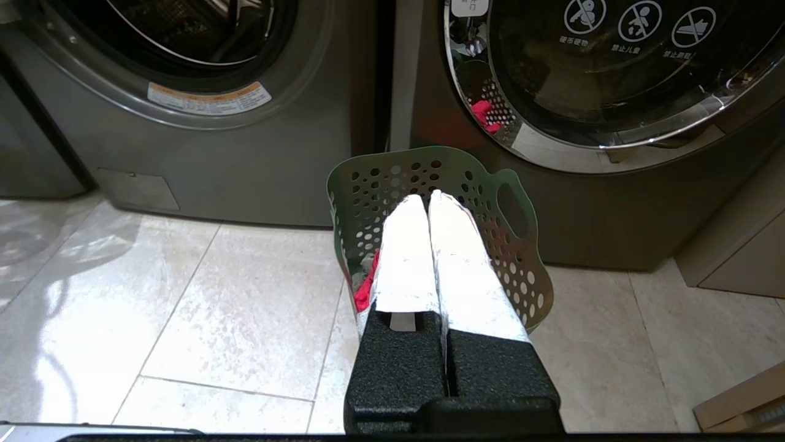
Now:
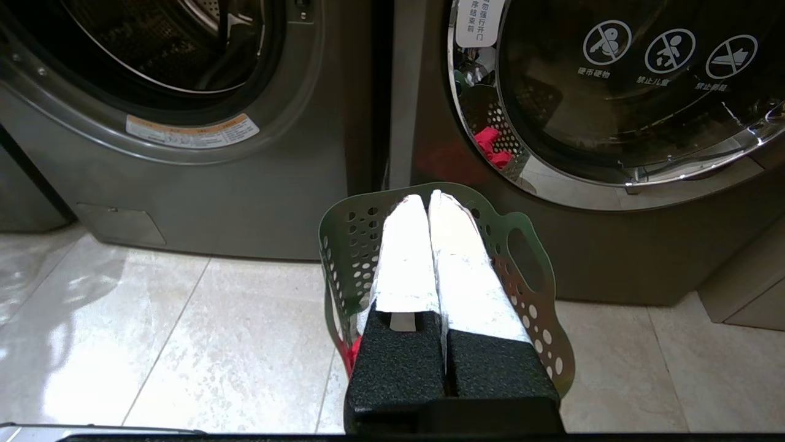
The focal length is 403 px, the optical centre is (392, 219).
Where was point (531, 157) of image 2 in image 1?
[522, 125]
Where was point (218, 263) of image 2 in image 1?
[228, 229]
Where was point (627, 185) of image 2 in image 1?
[607, 148]
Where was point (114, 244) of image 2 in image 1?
[129, 211]
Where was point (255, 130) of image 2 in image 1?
[267, 98]
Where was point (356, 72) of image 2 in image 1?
[361, 42]
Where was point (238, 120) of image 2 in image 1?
[252, 88]
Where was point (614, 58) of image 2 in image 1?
[591, 27]
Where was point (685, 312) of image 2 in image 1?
[663, 278]
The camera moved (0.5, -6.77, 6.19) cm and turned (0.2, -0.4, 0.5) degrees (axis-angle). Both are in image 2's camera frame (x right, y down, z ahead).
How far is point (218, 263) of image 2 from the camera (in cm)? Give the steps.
Match in image 1: (228, 229)
Lens distortion: small
With the camera's turn undone = (228, 229) rotated by (-0.2, 0.4, -0.5) degrees = (231, 232)
Parallax in y = 232 − 263 = -31 px
Pixels from centre = 232 − 219 = 13 px
Depth = (focal length × move down − pixels from centre × move ahead) ÷ parallax = (403 × (-6.77) − 13 × 6.19) ÷ (-31) = (-2728.31 − 80.47) ÷ (-31) = -2808.78 ÷ (-31) = 90.6 cm
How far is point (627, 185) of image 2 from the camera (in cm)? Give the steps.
Match in image 1: (607, 148)
Lens distortion: small
With the camera's turn undone = (607, 148) rotated by (-0.2, 0.4, -0.5) degrees = (610, 147)
Parallax in y = 147 − 185 = -38 px
Pixels from centre = 147 − 219 = -72 px
Depth = (focal length × move down − pixels from centre × move ahead) ÷ parallax = (403 × (-6.77) − (-72) × 6.19) ÷ (-38) = (-2728.31 − (-445.68)) ÷ (-38) = -2282.63 ÷ (-38) = 60.1 cm
